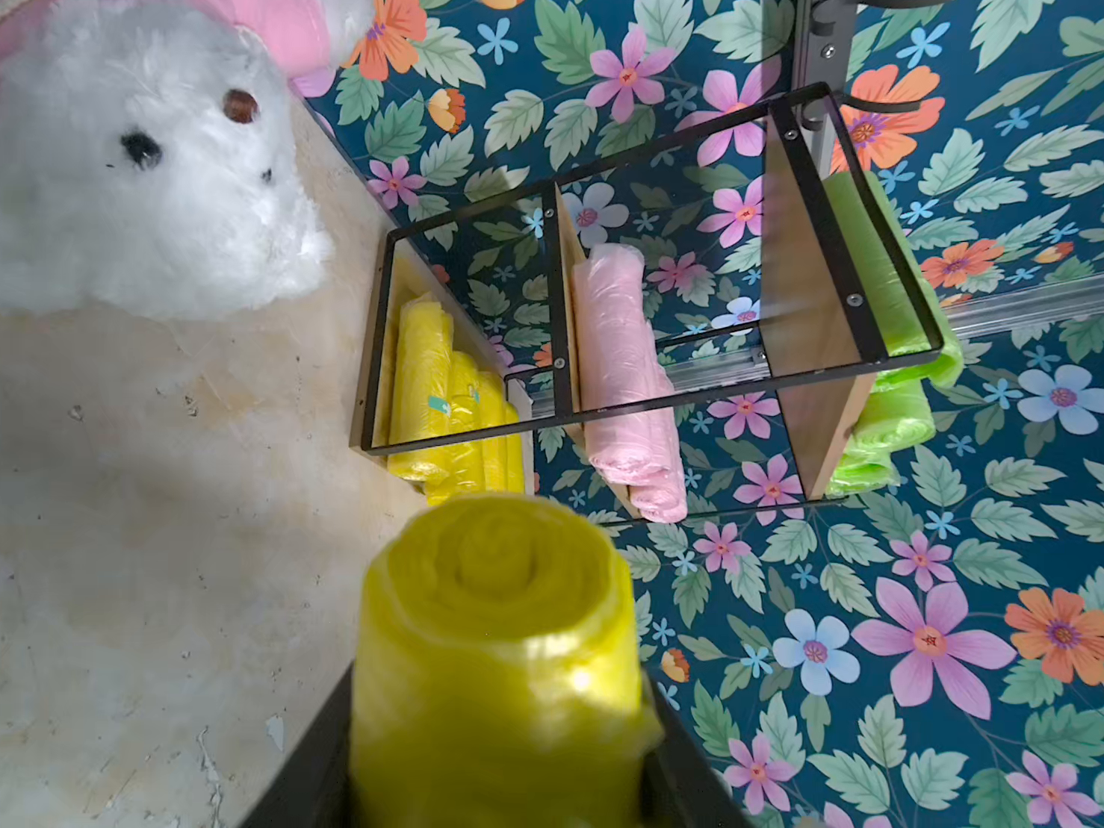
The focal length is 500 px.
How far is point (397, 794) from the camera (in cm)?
6.4
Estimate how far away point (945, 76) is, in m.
0.430
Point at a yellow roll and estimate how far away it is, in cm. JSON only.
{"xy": [504, 720], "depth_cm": 6.1}
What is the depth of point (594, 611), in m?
0.065
